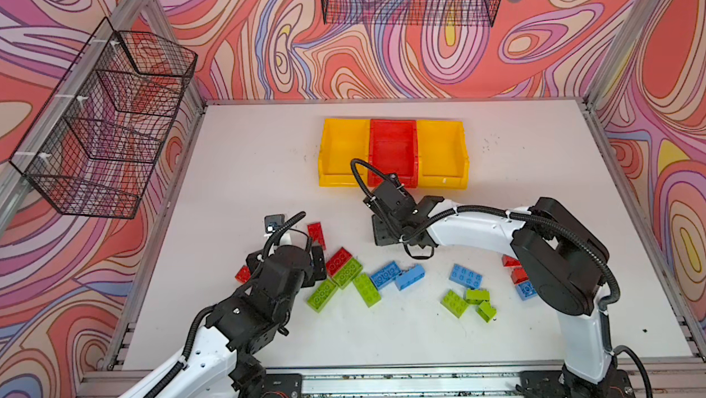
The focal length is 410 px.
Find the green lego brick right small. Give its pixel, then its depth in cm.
(480, 296), 85.1 cm
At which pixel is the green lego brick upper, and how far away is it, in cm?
(348, 271), 88.3 cm
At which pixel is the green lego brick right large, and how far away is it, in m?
(457, 304), 0.840 m
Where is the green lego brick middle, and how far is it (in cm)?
(369, 293), 85.9 cm
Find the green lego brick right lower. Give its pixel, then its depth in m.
(487, 312), 0.825 m
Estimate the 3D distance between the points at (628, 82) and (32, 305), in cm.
138.9
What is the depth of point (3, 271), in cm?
62.5
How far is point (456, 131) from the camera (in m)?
1.09
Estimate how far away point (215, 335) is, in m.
0.56
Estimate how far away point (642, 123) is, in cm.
105.4
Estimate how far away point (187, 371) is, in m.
0.51
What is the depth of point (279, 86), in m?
1.24
